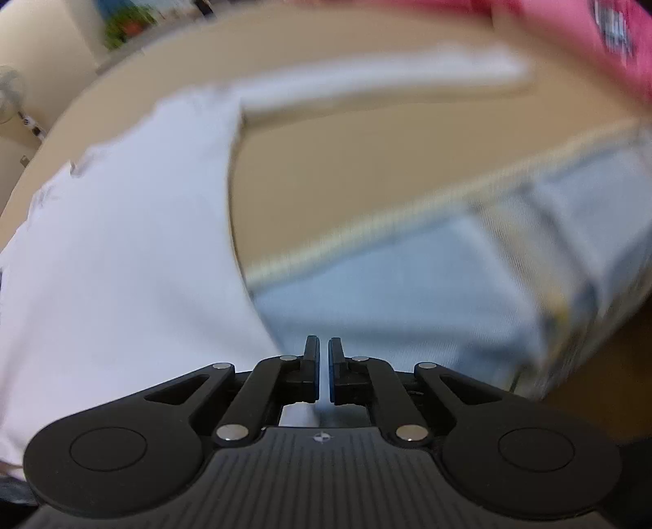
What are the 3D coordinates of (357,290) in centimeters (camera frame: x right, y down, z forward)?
(2.0, 1.1, 21.6)

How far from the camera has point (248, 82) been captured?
431 mm

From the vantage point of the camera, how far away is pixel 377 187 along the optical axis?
25.5 centimetres

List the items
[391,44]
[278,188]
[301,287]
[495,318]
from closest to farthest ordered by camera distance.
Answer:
[495,318], [301,287], [278,188], [391,44]

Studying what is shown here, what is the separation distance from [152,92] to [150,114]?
0.182m

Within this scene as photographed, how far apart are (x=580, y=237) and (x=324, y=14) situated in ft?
3.019

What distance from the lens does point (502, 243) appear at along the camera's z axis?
0.212 metres

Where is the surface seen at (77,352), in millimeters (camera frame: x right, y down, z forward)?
(-259, 80, 228)

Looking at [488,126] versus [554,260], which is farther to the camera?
[488,126]

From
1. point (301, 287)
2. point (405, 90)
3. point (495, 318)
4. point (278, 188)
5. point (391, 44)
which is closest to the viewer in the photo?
point (495, 318)

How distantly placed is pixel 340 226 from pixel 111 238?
0.268m

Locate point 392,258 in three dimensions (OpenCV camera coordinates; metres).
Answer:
(0.047, -0.012, 0.222)

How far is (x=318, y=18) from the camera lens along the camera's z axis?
647 millimetres

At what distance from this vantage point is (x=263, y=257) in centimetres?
24.1

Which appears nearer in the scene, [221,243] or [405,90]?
[221,243]

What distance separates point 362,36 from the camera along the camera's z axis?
49.4cm

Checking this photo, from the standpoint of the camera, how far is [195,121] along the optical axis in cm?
38.2

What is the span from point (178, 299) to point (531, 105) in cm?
47.7

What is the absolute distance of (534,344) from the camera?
18.1 centimetres

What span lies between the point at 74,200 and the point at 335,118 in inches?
16.62

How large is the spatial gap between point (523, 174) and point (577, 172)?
80 mm

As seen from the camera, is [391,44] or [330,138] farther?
[391,44]

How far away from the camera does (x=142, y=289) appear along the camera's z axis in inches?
9.76
